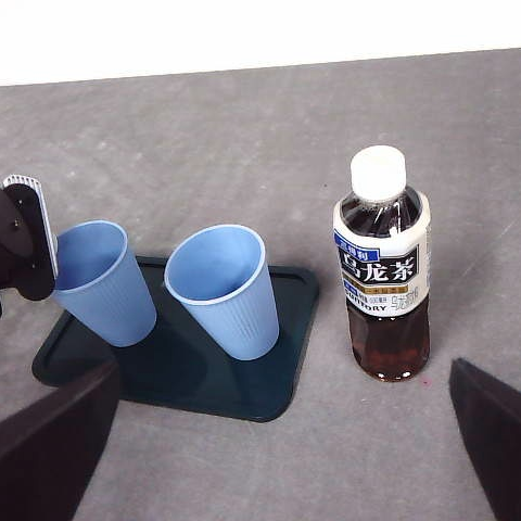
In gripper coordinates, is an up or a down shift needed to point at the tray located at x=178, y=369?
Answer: down
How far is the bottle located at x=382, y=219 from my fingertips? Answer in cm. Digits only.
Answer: 17
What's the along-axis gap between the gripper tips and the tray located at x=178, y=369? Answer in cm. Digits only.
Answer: 28
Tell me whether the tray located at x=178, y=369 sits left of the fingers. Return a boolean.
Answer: True
